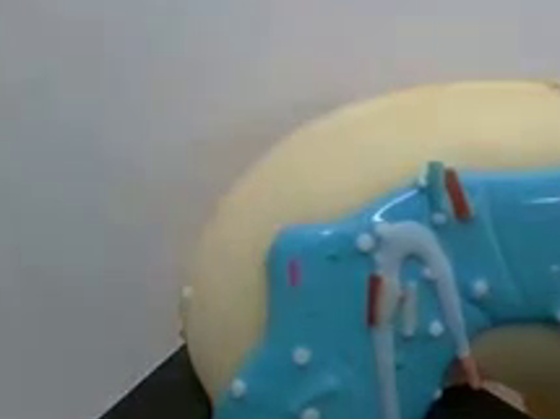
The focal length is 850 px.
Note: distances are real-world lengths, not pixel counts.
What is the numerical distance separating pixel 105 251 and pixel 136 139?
1.5 centimetres

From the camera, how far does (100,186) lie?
0.358 feet

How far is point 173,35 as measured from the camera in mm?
110

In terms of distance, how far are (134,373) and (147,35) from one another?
45 millimetres

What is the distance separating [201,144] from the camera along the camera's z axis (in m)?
0.113

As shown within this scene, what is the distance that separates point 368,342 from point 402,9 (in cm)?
5.6

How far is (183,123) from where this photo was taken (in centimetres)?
11.2

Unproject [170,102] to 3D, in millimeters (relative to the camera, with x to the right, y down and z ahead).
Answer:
(-15, -14, 111)

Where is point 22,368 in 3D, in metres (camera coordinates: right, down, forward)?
(-0.033, 0.020, 0.106)

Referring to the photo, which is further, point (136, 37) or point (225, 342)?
point (136, 37)

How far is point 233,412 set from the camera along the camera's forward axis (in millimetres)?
82

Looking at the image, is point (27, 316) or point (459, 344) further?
point (27, 316)

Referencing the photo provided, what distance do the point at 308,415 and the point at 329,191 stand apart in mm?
23

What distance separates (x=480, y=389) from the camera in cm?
9.0

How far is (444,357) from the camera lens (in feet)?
0.278

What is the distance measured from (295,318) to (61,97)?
0.046m

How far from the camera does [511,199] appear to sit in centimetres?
8.5

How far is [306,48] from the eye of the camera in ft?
0.379

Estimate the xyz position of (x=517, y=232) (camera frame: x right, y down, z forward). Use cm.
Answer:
(2.3, 0.2, 8.5)

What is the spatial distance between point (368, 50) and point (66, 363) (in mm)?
59
